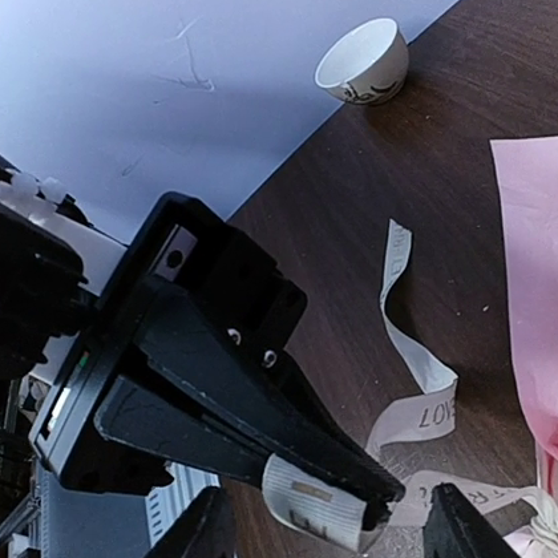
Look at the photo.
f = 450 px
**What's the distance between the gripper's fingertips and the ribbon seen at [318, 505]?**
0.1 inches.

